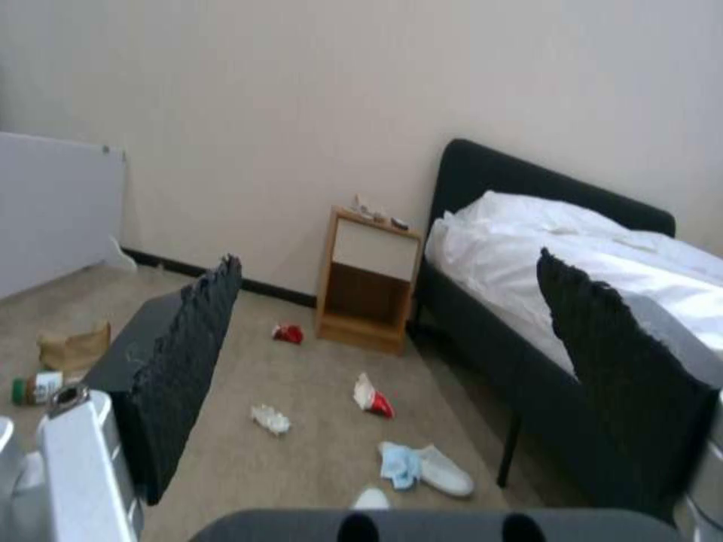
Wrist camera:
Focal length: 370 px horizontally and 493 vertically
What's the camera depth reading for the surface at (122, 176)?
5.7 feet
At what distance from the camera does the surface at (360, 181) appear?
6.3 feet
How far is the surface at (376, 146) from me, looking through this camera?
6.2 feet
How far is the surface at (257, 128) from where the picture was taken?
5.9 feet
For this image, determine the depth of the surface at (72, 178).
4.6 feet
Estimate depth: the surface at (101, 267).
5.5 feet
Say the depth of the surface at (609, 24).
6.3 feet
